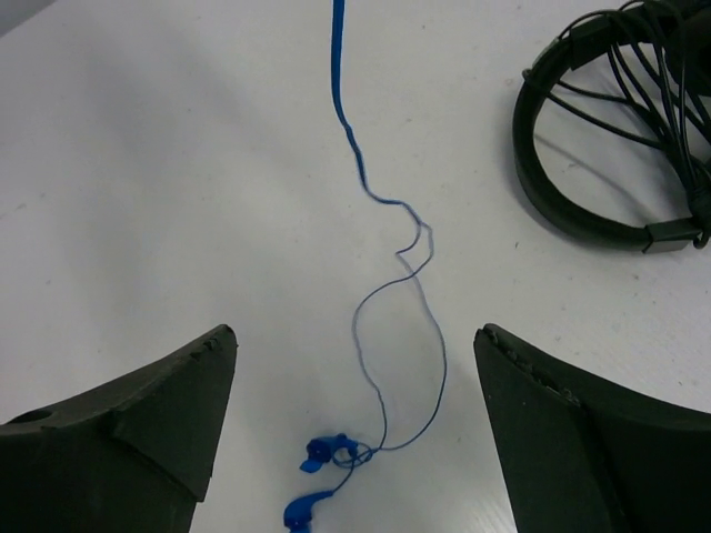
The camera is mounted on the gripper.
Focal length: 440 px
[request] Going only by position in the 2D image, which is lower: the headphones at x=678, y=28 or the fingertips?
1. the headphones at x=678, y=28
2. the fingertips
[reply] 2
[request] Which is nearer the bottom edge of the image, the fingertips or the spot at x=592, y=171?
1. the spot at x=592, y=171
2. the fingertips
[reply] 2
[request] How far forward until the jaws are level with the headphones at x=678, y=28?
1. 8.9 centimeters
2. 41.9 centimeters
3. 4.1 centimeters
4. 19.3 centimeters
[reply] 4
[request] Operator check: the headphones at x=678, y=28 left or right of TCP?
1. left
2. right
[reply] 2
